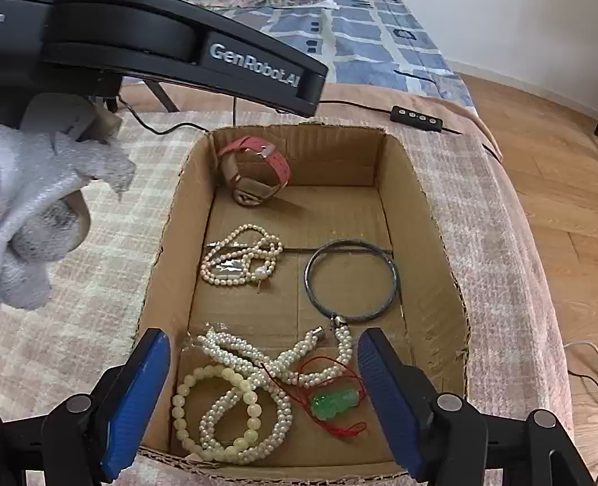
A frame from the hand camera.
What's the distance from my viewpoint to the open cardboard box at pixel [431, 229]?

around 22.3 cm

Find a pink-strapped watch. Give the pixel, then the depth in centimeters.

[254, 173], 31.7 cm

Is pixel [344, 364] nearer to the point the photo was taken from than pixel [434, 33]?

yep

